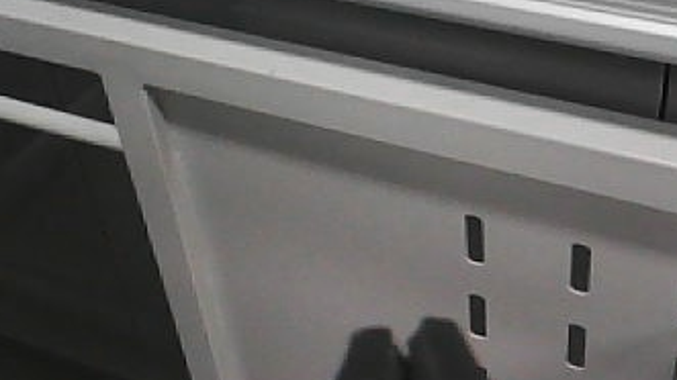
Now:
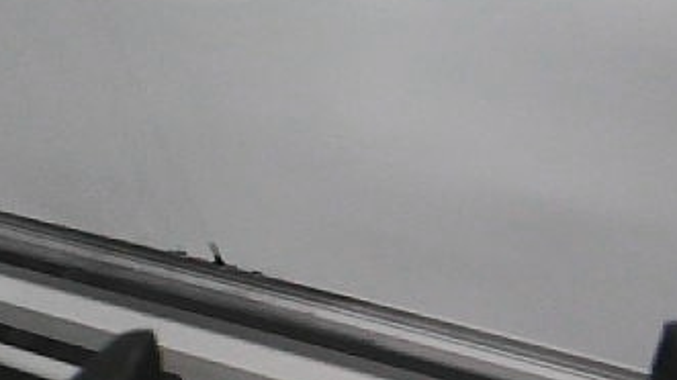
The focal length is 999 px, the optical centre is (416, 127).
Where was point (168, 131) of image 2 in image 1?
out of view
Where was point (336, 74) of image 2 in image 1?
out of view
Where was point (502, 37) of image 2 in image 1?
out of view
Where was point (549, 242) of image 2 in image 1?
out of view
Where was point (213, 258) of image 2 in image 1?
out of view
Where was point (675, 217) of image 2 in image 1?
out of view
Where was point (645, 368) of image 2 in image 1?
out of view
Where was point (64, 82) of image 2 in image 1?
out of view
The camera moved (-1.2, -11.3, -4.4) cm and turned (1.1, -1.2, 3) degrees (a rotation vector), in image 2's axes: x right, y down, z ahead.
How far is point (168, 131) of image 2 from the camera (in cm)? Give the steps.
Same point in image 1: out of view, so can't triangulate
Depth by eye ≈ 33.7 cm
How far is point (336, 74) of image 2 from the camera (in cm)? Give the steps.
Same point in image 1: out of view, so can't triangulate
Depth by eye ≈ 29.1 cm
